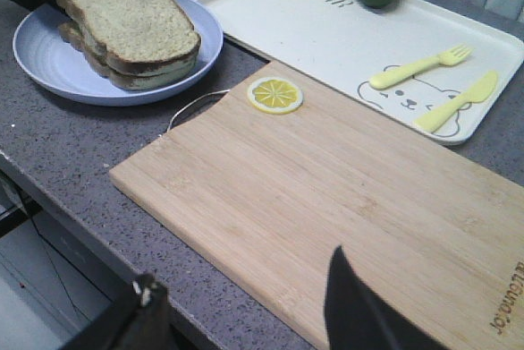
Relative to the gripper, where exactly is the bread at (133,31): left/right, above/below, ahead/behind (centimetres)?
left 11.0, up 5.6, forward 37.9

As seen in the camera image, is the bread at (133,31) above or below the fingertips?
above

